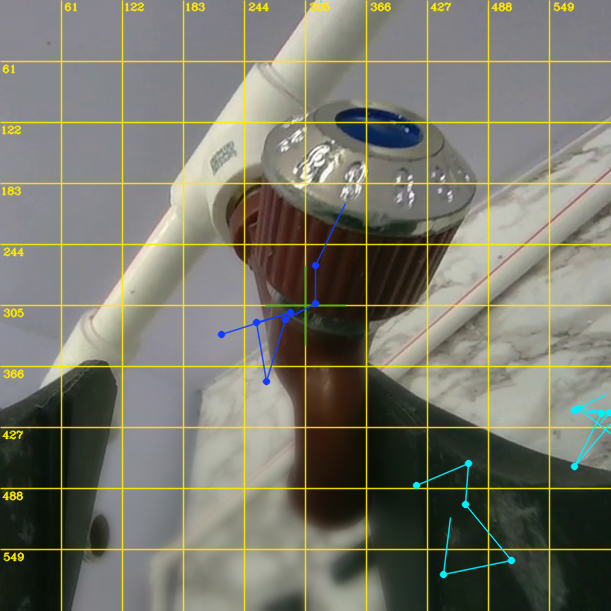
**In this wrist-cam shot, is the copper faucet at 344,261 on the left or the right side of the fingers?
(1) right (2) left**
(1)

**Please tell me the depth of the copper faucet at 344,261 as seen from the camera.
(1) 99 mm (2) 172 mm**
(1)

